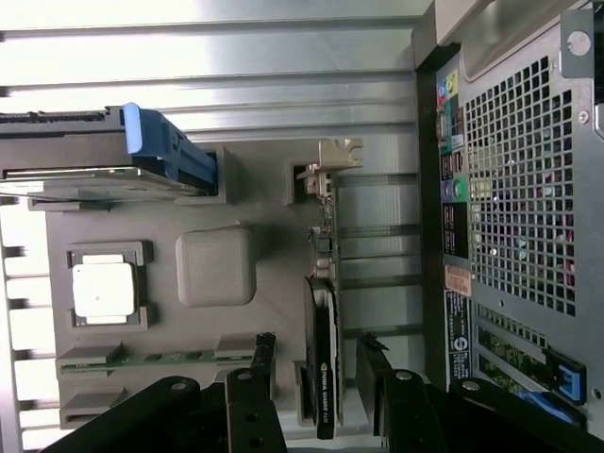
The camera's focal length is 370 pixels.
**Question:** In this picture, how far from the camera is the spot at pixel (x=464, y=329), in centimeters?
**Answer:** The depth is 27.5 centimeters.

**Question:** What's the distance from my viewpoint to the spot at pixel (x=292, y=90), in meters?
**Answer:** Around 0.283 meters.

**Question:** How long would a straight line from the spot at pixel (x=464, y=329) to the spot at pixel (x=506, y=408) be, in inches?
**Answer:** Roughly 8.1 inches in a straight line.

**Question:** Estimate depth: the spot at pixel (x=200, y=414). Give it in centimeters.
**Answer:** The depth is 9.2 centimeters.

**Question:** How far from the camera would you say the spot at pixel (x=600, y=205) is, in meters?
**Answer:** The depth is 0.133 meters.

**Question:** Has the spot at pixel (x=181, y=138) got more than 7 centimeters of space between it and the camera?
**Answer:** Yes

